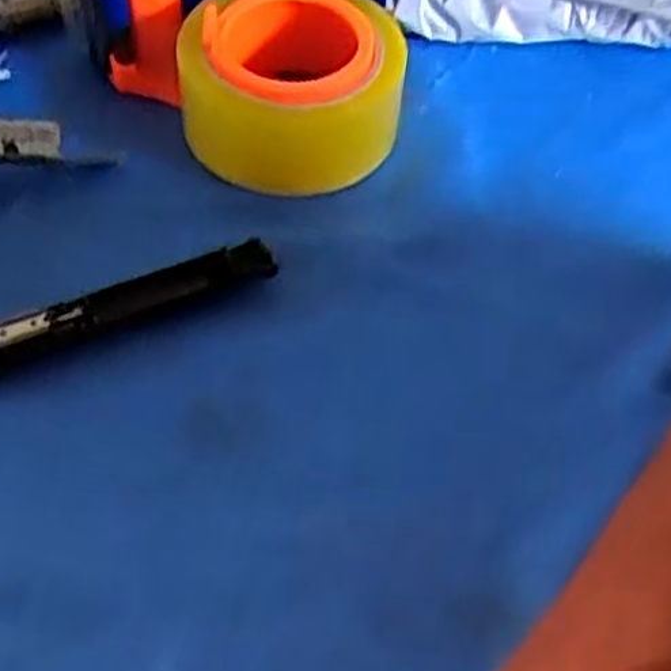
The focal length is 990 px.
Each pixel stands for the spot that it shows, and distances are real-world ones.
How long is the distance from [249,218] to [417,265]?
80mm

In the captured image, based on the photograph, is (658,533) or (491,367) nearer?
(658,533)

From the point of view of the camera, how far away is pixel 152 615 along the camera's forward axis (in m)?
0.330

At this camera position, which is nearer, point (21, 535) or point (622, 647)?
point (622, 647)

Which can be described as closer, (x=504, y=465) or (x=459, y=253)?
(x=504, y=465)

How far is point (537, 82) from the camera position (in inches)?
20.51

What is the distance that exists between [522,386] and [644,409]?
48 mm

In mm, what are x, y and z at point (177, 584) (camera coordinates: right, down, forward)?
(-54, 85, 337)

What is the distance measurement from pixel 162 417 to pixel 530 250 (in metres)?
0.189

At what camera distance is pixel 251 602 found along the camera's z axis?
1.103 ft

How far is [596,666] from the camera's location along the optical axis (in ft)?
0.914

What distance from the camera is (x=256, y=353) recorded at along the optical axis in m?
0.392

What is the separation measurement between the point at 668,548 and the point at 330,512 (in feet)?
0.397

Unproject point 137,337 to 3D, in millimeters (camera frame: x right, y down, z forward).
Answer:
(-78, 1, 391)

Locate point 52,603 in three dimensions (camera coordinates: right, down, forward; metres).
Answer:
(-0.096, 0.091, 0.333)

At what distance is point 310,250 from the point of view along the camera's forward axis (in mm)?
425

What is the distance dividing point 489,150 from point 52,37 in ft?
0.752

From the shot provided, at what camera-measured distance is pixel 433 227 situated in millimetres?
443

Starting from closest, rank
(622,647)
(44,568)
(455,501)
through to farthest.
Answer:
(622,647)
(44,568)
(455,501)

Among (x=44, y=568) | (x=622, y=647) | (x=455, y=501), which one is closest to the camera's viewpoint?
(x=622, y=647)

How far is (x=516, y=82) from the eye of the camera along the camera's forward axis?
0.519 meters

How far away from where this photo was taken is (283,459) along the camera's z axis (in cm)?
37.1

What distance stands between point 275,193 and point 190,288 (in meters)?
0.073
